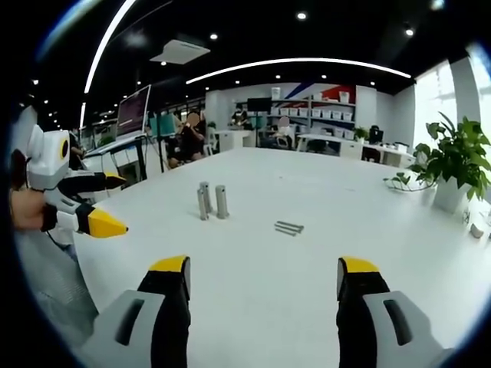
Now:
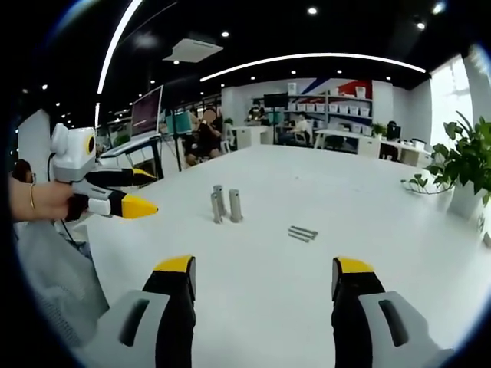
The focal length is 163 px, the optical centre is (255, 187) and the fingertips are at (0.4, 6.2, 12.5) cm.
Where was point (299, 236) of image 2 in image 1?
[286, 230]
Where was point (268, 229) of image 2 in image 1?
[255, 225]
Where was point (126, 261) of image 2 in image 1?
[115, 262]
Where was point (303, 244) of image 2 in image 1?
[290, 238]
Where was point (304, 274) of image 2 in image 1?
[295, 266]
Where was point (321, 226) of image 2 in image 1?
[307, 222]
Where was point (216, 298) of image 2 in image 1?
[209, 295]
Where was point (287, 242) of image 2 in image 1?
[275, 237]
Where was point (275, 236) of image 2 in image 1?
[263, 231]
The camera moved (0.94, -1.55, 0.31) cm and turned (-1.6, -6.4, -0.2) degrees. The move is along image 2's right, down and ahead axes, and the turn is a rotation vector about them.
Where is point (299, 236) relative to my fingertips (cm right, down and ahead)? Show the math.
In image 1: (286, 230)
Lens distortion: small
Corrected for the turn = (286, 230) rotated by (1.6, 6.4, 0.2) degrees = (305, 226)
Parallax in y = 226 - 236 = -10 px
Pixels from centre = 226 - 187 = 39 px
Depth = (focal length * move down - pixels from centre * move ahead) / parallax = (163 * (-1.55) - 39 * 0.31) / (-10) = (-252.65 - 12.09) / (-10) = -264.74 / (-10) = 26.5 cm
Right of the camera ≈ 7.5 cm
Down from the camera ≈ 8.5 cm
From the fingertips = (right, down, depth) - fingertips = (7.5, 8.5, 26.5) - (0.4, 6.2, 12.5) = (7.1, 2.3, 14.0) cm
Between the fingers? no
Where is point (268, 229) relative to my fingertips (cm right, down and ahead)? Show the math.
In image 1: (255, 225)
Lens distortion: small
Corrected for the turn = (255, 225) rotated by (1.6, 6.4, 0.2) degrees = (273, 220)
Parallax in y = 220 - 229 = -9 px, too small to triangulate
Depth ≈ 30.0 cm
Right of the camera ≈ 2.3 cm
Down from the camera ≈ 8.0 cm
From the fingertips = (right, down, depth) - fingertips = (2.3, 8.0, 30.0) - (0.4, 6.2, 12.5) = (1.9, 1.8, 17.5) cm
Between the fingers? no
